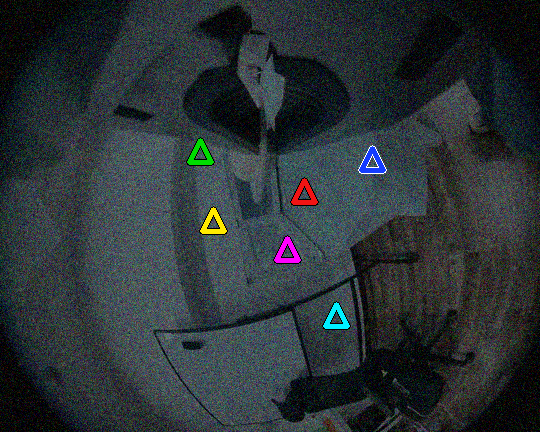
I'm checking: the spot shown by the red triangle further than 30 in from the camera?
No.
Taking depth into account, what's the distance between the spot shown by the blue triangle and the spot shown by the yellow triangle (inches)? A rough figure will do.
About 39 in.
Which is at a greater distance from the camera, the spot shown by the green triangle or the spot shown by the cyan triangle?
The spot shown by the green triangle.
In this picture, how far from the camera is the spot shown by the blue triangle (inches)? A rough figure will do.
About 7 in.
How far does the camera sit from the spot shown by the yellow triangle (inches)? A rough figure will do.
About 37 in.
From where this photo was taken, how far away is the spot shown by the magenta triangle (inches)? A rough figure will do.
About 17 in.
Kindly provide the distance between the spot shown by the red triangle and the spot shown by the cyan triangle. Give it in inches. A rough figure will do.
About 47 in.
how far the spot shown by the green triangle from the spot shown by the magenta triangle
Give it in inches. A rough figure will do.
About 49 in.
